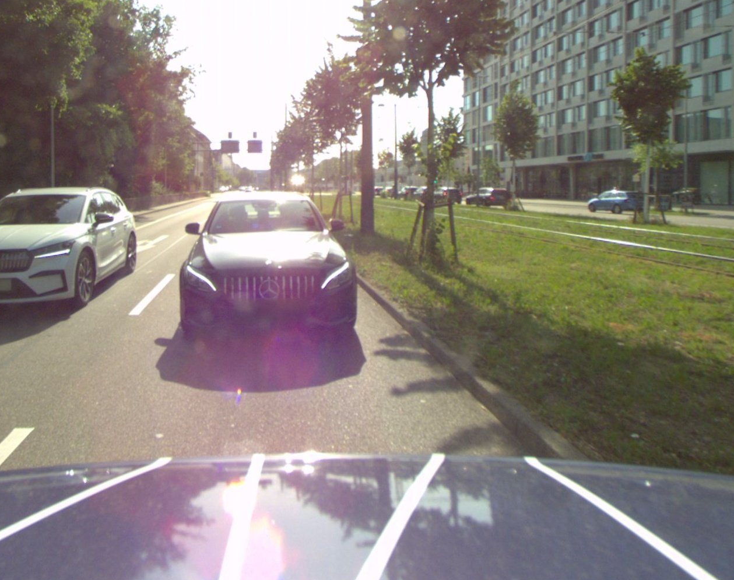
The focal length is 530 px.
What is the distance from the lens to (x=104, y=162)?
22.0 meters

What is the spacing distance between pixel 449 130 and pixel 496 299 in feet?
113

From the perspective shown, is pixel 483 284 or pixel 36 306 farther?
pixel 483 284

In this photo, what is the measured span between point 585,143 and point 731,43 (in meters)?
18.6

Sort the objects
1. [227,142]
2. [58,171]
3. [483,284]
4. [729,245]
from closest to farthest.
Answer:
[483,284]
[729,245]
[58,171]
[227,142]

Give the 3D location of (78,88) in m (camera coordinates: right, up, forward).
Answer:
(-12.44, 8.51, 20.08)

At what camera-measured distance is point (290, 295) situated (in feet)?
16.4

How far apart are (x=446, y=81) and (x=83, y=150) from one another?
17761 mm

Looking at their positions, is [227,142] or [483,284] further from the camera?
[227,142]

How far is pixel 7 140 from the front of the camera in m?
16.2

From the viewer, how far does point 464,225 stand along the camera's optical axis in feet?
65.5

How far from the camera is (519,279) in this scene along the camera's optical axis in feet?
31.2

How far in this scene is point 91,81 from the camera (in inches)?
820

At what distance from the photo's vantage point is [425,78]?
8710 millimetres

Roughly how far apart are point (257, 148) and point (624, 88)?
1837 inches

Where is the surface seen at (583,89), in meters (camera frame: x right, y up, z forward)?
(22.68, 21.63, 59.60)

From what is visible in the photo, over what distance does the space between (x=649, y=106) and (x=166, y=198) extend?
32788 mm

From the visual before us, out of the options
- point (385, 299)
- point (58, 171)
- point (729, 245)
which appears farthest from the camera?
point (58, 171)

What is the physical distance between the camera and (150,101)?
25.2m

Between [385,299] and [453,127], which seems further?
[453,127]

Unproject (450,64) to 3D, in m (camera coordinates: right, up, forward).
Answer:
(1.34, 3.67, 8.62)

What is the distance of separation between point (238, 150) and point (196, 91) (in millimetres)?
25559

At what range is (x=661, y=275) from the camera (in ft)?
33.3
